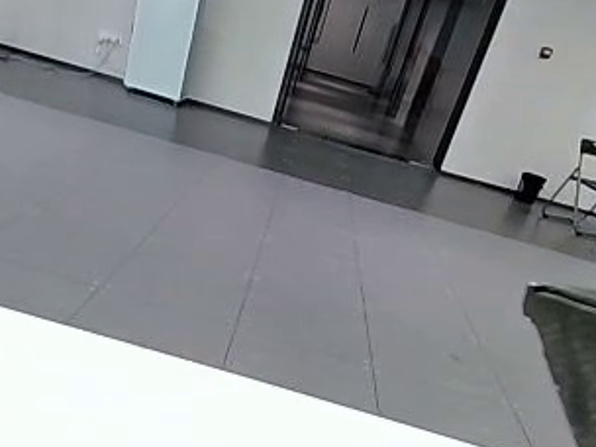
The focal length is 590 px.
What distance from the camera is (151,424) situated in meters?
0.37

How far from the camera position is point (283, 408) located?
43.3cm

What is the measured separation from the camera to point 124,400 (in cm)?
38.6

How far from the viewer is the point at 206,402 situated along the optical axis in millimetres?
410

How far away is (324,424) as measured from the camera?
429 mm

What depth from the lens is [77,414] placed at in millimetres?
360
